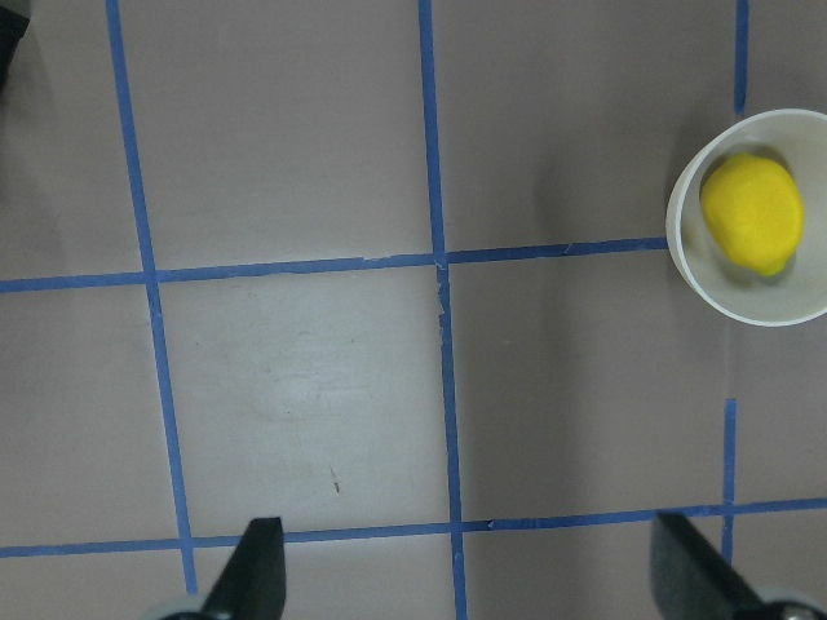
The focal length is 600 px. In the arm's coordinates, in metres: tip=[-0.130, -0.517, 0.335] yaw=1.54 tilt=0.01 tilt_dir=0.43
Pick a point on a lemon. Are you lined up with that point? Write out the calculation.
Lemon: at (751, 199)
Going straight down, the gripper lands at: (432, 328)
Gap right in the picture ≈ 0.231 m
Gap up in the picture ≈ 0.099 m
Picture right, in the arm's axes = (cos(yaw), sin(yaw)) = (cos(1.54), sin(1.54)) = (0.031, 1.000)
Picture up, in the arm's axes = (-sin(yaw), cos(yaw)) = (-1.000, 0.031)
Move = gap right × picture right + gap up × picture up = 0.231 × (0.031, 1.000) + 0.099 × (-1.000, 0.031) = (-0.092, 0.234) m
Target = tip + move = (-0.130, -0.517) + (-0.092, 0.234) = (-0.222, -0.283) m
Distance to move = √((-0.092)² + 0.234²) = 0.251 m
Lined up (within 0.02 m)? 0.251 ≥ 0.02, so no
